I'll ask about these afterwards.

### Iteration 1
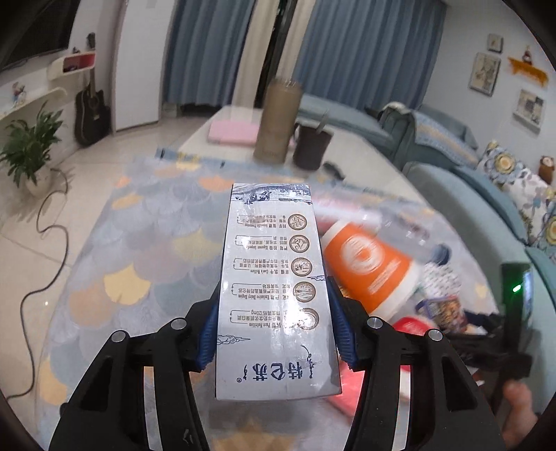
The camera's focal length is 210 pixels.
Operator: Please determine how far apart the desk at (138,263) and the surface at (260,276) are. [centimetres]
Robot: 16.9 cm
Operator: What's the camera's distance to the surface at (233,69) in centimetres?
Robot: 157.7 cm
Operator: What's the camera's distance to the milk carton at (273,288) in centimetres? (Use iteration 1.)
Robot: 10.1 cm

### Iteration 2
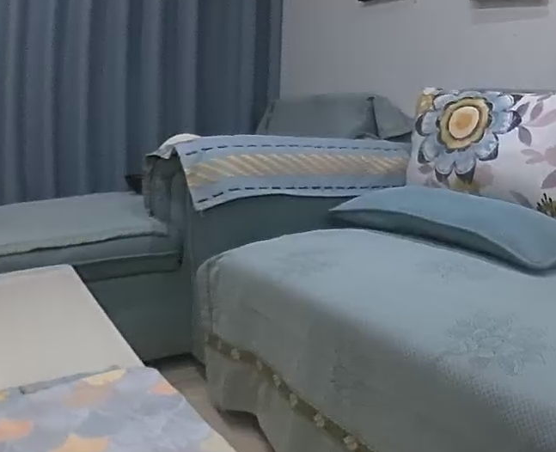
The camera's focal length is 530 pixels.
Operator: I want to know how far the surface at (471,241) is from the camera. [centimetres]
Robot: 101.1 cm
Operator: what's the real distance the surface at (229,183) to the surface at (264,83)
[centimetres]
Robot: 154.9 cm
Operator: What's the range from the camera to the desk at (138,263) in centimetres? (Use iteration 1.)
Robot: 19.5 cm
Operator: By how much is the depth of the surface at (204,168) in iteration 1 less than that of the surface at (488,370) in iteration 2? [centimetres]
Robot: 21.2 cm
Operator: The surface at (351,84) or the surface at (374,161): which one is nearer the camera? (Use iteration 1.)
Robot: the surface at (374,161)
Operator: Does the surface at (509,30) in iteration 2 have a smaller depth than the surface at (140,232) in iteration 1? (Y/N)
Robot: N
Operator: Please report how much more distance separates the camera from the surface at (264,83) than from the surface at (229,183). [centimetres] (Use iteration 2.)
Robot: 140.9 cm
